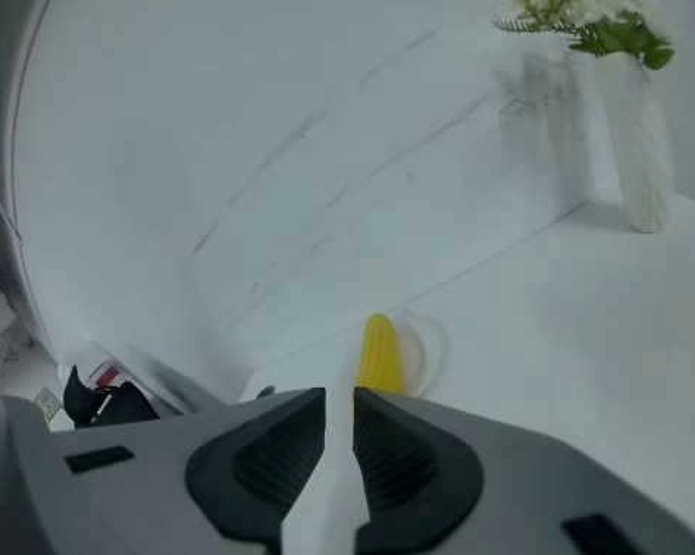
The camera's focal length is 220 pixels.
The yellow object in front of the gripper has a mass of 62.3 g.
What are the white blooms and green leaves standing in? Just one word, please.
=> Vase
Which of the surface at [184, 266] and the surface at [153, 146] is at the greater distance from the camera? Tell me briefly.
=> The surface at [184, 266] is farther.
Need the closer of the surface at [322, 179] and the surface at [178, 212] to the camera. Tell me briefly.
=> That's the surface at [322, 179].
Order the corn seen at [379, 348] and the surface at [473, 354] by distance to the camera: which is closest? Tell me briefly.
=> The surface at [473, 354] is nearer the lens.
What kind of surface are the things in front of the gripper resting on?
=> They are resting on a smooth white surface.
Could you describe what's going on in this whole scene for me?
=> A gripper with two dark, ridged fingertips points toward a yellow, corn-like object on a white surface, with a pale round item just behind it. A white textured vase of white flowers and greenery stands to the right, in front of a white wall with grey marble-like veins. Some dark and white items can be seen at the lower left.
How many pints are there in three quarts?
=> There are six pints in three quarts.
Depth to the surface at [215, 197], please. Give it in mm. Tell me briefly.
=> Looks like 326 millimetres.
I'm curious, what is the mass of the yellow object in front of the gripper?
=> The yellow object has a mass of 62.3 g.
